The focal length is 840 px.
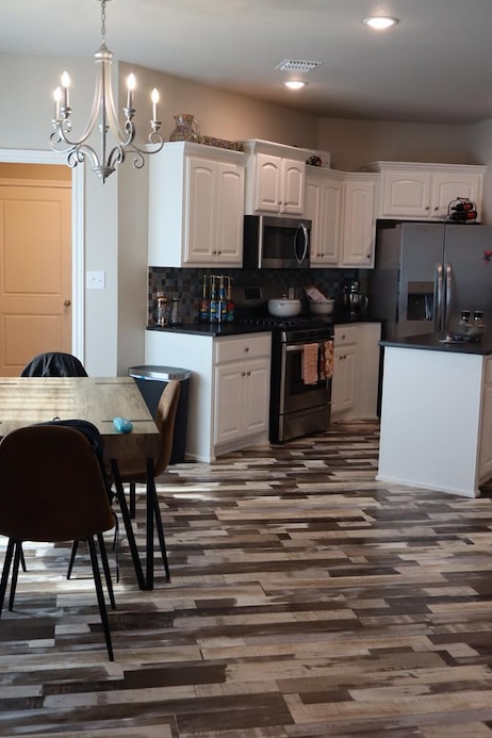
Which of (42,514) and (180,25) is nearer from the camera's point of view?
(42,514)

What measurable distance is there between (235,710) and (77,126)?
4088mm

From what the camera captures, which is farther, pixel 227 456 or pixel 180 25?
pixel 227 456

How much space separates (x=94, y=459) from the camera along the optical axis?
112 inches

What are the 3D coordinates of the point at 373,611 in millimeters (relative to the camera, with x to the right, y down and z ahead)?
(515, 984, 3404)

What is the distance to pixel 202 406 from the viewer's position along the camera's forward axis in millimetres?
5661

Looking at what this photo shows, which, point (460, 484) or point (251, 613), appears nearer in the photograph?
point (251, 613)

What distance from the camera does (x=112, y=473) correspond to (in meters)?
3.57

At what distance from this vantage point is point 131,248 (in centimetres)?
582

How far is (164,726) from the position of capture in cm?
253

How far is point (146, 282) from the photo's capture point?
19.6ft

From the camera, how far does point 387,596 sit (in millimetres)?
3558

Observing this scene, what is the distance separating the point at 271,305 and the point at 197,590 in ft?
12.1

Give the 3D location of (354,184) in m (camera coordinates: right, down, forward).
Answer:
(0.96, -1.65, 7.47)

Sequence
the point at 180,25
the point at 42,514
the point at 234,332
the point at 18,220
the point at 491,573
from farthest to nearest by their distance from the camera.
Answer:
the point at 18,220
the point at 234,332
the point at 180,25
the point at 491,573
the point at 42,514

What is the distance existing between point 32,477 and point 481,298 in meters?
5.25

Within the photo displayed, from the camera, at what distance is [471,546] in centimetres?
423

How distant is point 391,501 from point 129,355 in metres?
2.13

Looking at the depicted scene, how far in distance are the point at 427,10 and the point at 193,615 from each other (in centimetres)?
315

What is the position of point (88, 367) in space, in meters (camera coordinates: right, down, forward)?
(-1.09, -0.01, 5.79)

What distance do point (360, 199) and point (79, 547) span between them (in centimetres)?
458

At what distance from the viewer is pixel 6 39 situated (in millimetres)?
5042

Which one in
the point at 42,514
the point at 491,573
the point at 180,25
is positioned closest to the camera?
the point at 42,514
